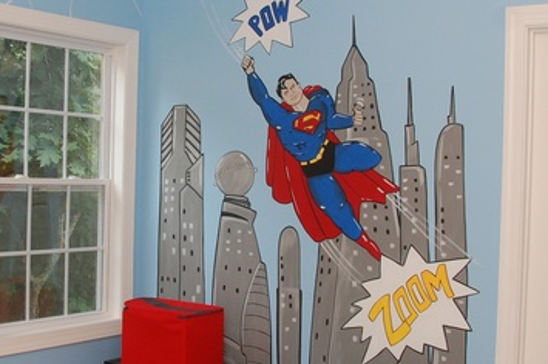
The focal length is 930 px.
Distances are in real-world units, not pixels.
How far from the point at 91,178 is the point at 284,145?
3.36 ft

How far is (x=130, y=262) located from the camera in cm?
475

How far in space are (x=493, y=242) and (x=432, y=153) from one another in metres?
0.45

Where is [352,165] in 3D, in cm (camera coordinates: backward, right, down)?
(-415, 35, -7)

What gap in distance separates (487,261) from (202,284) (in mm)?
1476

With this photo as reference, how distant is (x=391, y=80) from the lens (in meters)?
4.07

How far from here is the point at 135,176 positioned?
15.6 ft

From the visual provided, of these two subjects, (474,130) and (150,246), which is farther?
(150,246)

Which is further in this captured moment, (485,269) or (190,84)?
(190,84)

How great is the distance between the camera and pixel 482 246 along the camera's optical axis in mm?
3835

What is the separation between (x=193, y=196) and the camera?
4.68m

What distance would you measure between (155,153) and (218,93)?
503mm

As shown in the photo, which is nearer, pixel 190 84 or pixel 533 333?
pixel 533 333

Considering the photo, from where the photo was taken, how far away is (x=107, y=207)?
471cm

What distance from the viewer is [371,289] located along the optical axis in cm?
409

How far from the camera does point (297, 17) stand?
4334mm

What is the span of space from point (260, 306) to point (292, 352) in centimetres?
27

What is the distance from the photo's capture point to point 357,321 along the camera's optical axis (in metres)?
4.13

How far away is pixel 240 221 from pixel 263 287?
34 centimetres

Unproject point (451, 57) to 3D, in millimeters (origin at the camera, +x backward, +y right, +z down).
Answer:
(-3925, 737, -517)

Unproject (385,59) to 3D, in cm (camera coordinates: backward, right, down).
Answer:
(-409, 48, -53)
